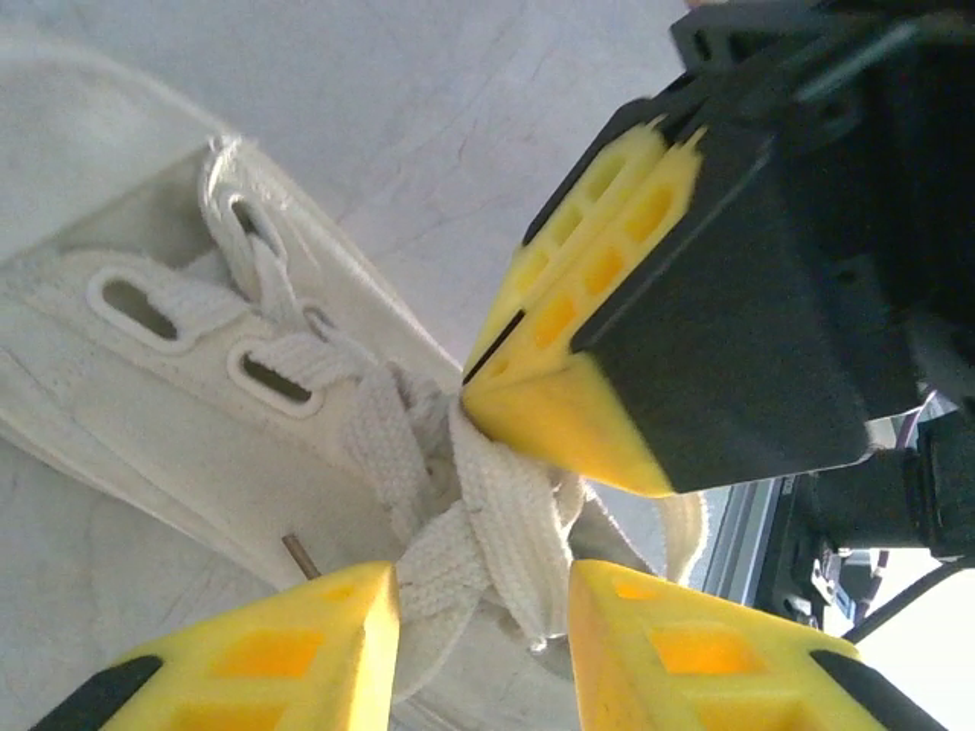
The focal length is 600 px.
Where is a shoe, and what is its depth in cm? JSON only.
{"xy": [210, 361], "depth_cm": 13.4}
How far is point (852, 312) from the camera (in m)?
0.094
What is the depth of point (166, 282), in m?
0.132
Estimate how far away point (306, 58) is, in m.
0.228
